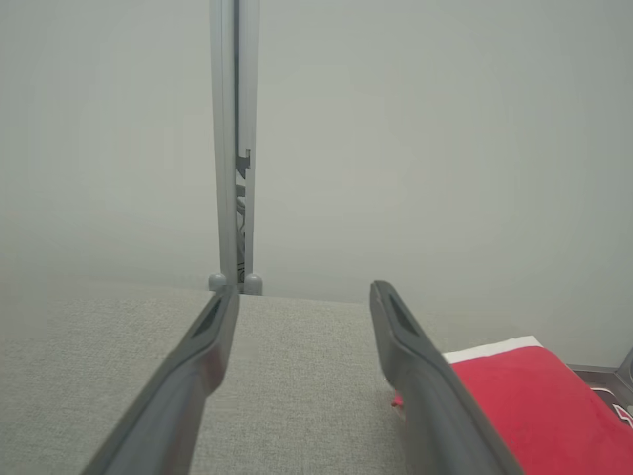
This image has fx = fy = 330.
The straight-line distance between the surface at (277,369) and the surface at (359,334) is 0.107 m.
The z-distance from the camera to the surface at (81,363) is 0.288 m.
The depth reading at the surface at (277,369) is 0.306 m.
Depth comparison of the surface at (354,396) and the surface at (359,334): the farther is the surface at (359,334).
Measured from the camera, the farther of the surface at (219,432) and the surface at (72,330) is the surface at (72,330).
